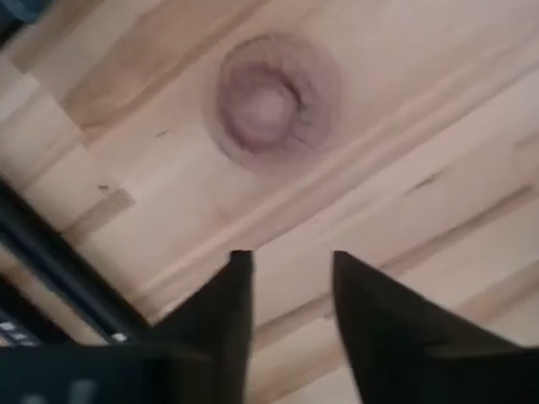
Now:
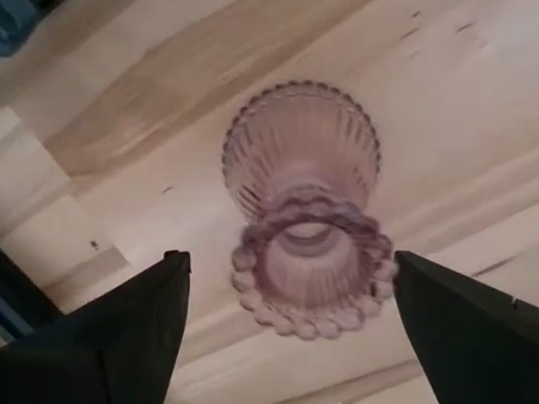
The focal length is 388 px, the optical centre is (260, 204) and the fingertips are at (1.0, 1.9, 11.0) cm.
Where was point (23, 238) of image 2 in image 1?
[43, 187]
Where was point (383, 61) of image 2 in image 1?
[324, 12]
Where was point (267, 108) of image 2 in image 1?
[240, 55]
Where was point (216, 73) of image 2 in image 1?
[197, 31]
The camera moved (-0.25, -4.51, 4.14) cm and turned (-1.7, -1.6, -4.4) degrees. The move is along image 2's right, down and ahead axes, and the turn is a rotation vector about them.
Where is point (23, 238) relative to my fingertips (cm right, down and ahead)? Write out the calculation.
Same point in image 1: (43, 187)
Lens distortion: small
Without the rotation = (43, 187) rotated by (1.7, 1.6, 4.4) degrees = (59, 160)
Disparity in y = 160 − 238 = -78 px
Pixels from centre = 160 − 204 = -44 px
Depth = (focal length × move down − pixels from centre × move ahead) / disparity = (388 × (-4.51) − (-44) × 4.14) / (-78) = (-1749.88 − (-182.16)) / (-78) = -1567.72 / (-78) = 20.1 cm
Right of the camera = (x − centre x) × depth / focal length = (23 − 260) × 20.1 / 388 = -12.3 cm
Down from the camera = (y − centre y) × depth / focal length = (238 − 204) × 20.1 / 388 = 1.8 cm
Offset = (right, down, depth) − fingertips = (-12.3, 1.8, 20.1) − (1.0, 1.9, 11.0) = (-13.3, -0.1, 9.1) cm
Between the fingers? no
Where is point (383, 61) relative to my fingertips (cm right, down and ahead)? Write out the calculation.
Same point in image 1: (324, 12)
Lens distortion: small
Without the rotation = (324, 12) rotated by (1.7, 1.6, 4.4) degrees = (352, 2)
Disparity in y = 2 − 61 = -59 px
Pixels from centre = 2 − 204 = -202 px
Depth = (focal length × move down − pixels from centre × move ahead) / disparity = (388 × (-4.51) − (-202) × 4.14) / (-59) = (-1749.88 − (-836.28)) / (-59) = -913.6 / (-59) = 15.5 cm
Right of the camera = (x − centre x) × depth / focal length = (383 − 260) × 15.5 / 388 = 4.9 cm
Down from the camera = (y − centre y) × depth / focal length = (61 − 204) × 15.5 / 388 = -5.7 cm
Offset = (right, down, depth) − fingertips = (4.9, -5.7, 15.5) − (1.0, 1.9, 11.0) = (3.9, -7.6, 4.5) cm
Between the fingers? no
